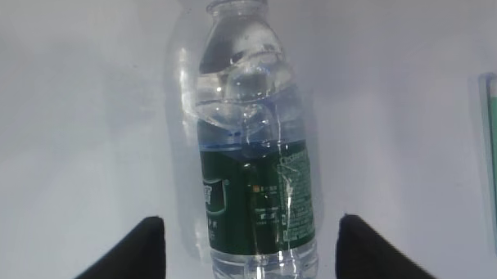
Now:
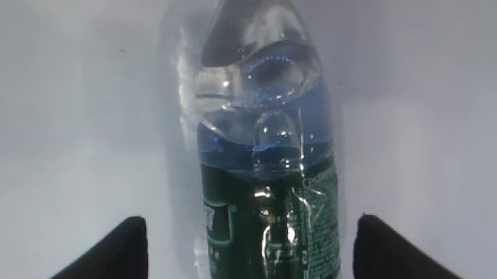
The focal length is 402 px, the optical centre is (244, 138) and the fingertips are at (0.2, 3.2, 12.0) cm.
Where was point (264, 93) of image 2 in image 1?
[249, 91]
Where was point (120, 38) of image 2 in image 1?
[133, 55]
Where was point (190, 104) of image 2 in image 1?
[190, 107]
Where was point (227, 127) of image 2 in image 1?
[220, 118]
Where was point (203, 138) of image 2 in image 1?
[201, 129]
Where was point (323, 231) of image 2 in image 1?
[297, 199]
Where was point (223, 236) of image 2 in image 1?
[219, 206]
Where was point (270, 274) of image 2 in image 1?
[257, 233]
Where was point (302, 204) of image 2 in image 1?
[280, 177]
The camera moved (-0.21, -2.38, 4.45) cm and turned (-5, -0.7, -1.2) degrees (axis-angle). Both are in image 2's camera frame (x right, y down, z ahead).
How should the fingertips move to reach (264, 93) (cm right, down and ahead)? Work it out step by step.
In image 1: (249, 91)
Lens distortion: small
Without the rotation = (249, 91) rotated by (5, 0.7, 1.2) degrees = (255, 55)
Disparity in y = 55 - 93 = -38 px
Pixels from centre = 55 - 138 = -83 px
Depth = (focal length * move down - pixels from centre * move ahead) / disparity = (402 * (-2.38) - (-83) * 4.45) / (-38) = (-956.76 - (-369.35)) / (-38) = -587.41 / (-38) = 15.5 cm
Right of the camera = (x - centre x) * depth / focal length = (264 - 244) * 15.5 / 402 = 0.8 cm
Down from the camera = (y - centre y) * depth / focal length = (93 - 138) * 15.5 / 402 = -1.7 cm
From the fingertips = (right, down, depth) - fingertips = (0.8, -1.7, 15.5) - (0.2, 3.2, 12.0) = (0.6, -4.9, 3.5) cm
Between the fingers? no
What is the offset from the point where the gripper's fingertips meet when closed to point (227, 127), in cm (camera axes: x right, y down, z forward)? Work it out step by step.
In image 1: (220, 118)
Lens distortion: small
Without the rotation = (220, 118) rotated by (5, 0.7, 1.2) degrees = (226, 82)
Disparity in y = 82 - 127 = -45 px
Pixels from centre = 82 - 138 = -56 px
Depth = (focal length * move down - pixels from centre * move ahead) / disparity = (402 * (-2.38) - (-56) * 4.45) / (-45) = (-956.76 - (-249.2)) / (-45) = -707.56 / (-45) = 15.7 cm
Right of the camera = (x - centre x) * depth / focal length = (227 - 244) * 15.7 / 402 = -0.7 cm
Down from the camera = (y - centre y) * depth / focal length = (127 - 138) * 15.7 / 402 = -0.4 cm
From the fingertips = (right, down, depth) - fingertips = (-0.7, -0.4, 15.7) - (0.2, 3.2, 12.0) = (-0.9, -3.6, 3.7) cm
Between the fingers? no
